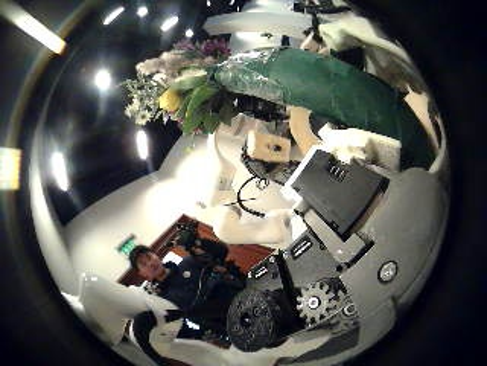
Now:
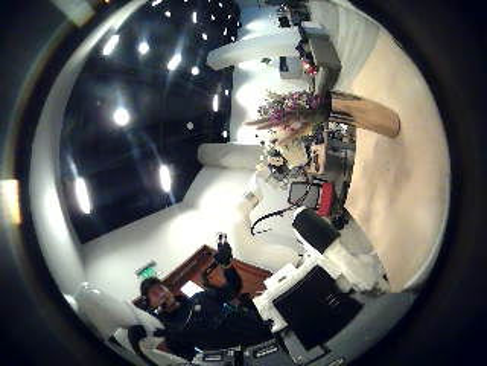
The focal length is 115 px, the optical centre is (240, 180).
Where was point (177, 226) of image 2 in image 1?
[155, 195]
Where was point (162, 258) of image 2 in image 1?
[141, 230]
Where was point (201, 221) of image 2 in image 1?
[180, 190]
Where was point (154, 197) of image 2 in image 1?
[131, 166]
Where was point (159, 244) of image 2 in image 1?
[138, 216]
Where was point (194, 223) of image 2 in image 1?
[172, 192]
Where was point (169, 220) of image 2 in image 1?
[147, 189]
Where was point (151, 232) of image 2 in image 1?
[129, 203]
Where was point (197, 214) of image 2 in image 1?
[174, 182]
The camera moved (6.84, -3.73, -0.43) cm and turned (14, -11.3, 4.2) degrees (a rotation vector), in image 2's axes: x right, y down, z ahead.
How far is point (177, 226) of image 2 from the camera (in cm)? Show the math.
Same point in image 1: (155, 195)
Lens distortion: too large to triangulate
Estimated depth ≈ 217.7 cm
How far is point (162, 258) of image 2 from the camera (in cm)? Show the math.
Same point in image 1: (141, 230)
Lens distortion: too large to triangulate
Estimated depth ≈ 141.2 cm
